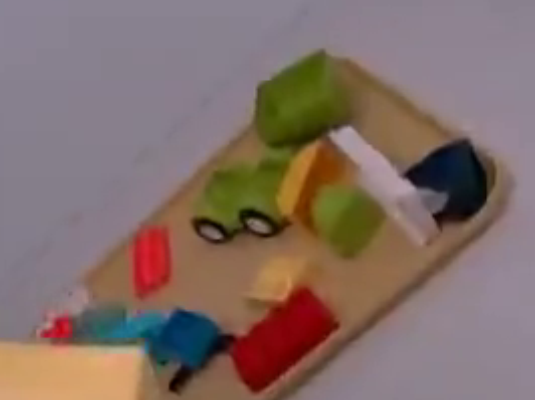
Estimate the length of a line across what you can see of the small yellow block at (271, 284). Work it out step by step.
True span: about 3.8 cm
Edge pixels: (255, 301), (298, 258)
Apparent span = sqrt((298 - 255)^2 + (301 - 258)^2) = 61 px
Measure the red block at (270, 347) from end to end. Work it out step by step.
True span: about 6.5 cm
Edge pixels: (237, 375), (322, 305)
Apparent span = sqrt((322 - 237)^2 + (375 - 305)^2) = 110 px
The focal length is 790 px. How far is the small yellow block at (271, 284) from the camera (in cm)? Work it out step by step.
Depth = focal length * true span / apparent span = 790 * 3.8 / 61 = 49.2 cm
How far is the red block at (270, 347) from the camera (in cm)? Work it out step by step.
Depth = focal length * true span / apparent span = 790 * 6.5 / 110 = 46.7 cm
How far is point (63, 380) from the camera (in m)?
0.113
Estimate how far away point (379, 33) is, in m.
0.643
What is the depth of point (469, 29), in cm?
56.8
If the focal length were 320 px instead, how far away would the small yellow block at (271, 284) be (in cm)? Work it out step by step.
Depth = focal length * true span / apparent span = 320 * 3.8 / 61 = 19.9 cm
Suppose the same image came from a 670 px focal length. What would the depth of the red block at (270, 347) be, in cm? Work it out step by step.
Depth = focal length * true span / apparent span = 670 * 6.5 / 110 = 39.6 cm
